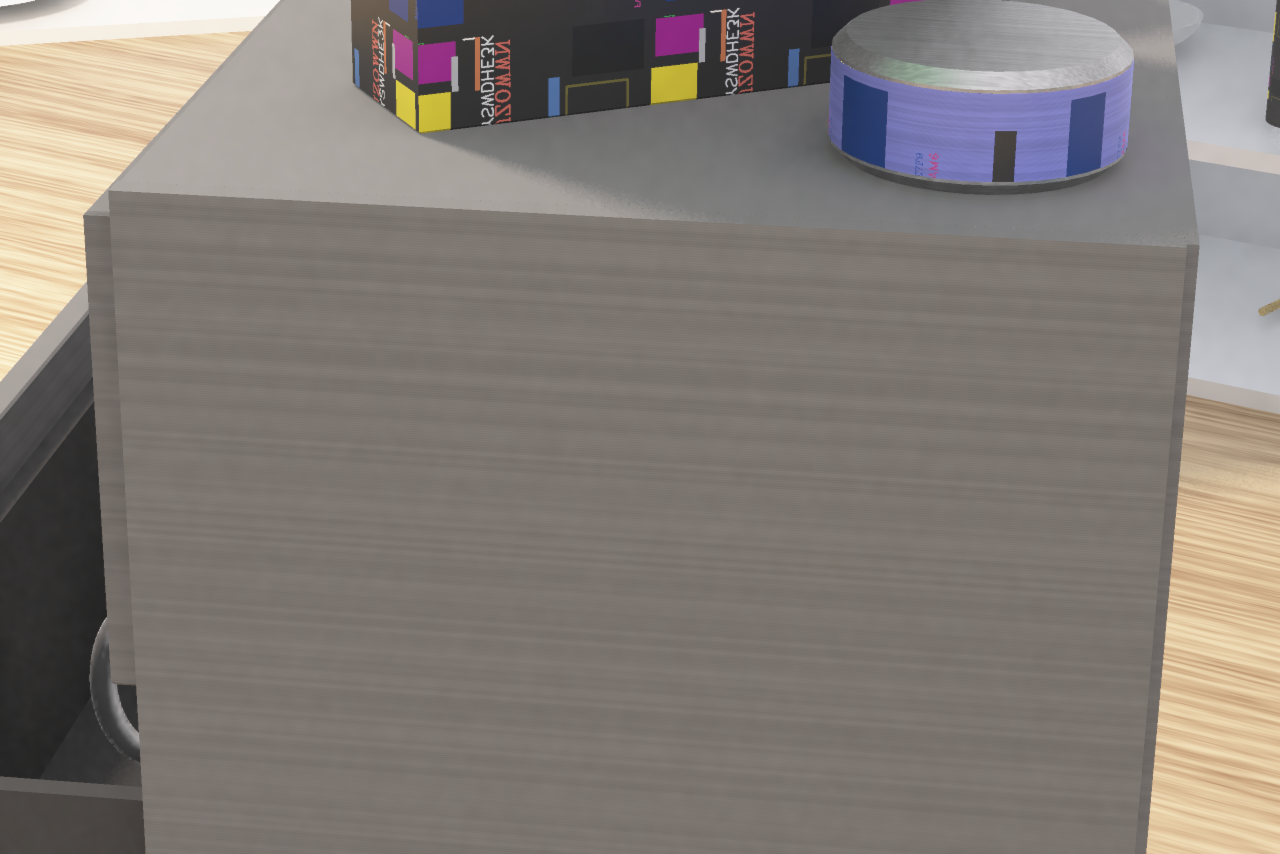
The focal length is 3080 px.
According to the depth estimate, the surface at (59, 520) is 1184 millimeters from the camera.
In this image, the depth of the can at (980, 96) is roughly 831 millimeters.
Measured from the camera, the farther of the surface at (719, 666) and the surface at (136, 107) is the surface at (136, 107).
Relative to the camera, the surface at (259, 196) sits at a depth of 835 millimeters.
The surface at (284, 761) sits 900 millimeters from the camera.
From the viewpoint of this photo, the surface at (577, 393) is 844 millimeters away.
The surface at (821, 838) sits 887 millimeters from the camera.
